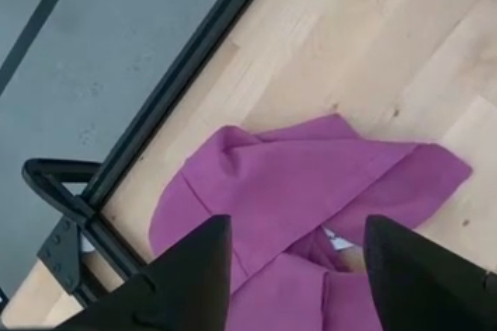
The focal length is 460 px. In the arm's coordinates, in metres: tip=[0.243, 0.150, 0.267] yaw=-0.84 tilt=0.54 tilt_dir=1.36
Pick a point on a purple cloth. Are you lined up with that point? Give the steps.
Purple cloth: at (303, 177)
Where the gripper would land: (385, 210)
Error right in the picture ~ -0.061 m
Error up in the picture ~ 0.026 m
Picture right, in the arm's axes = (cos(yaw), sin(yaw)) = (cos(-0.84), sin(-0.84)) = (0.667, -0.745)
Picture up, in the arm's axes = (-sin(yaw), cos(yaw)) = (0.745, 0.667)
Move = error right * picture right + error up * picture up = -0.061 * (0.667, -0.745) + 0.026 * (0.745, 0.667) = (-0.021, 0.063) m
Goal = tip + move = (0.243, 0.150) + (-0.021, 0.063) = (0.222, 0.213) m
Length of the move = sqrt((-0.021)**2 + 0.063**2) = 0.066 m
Lined up (within 0.02 m)? 0.066 >= 0.02, so no
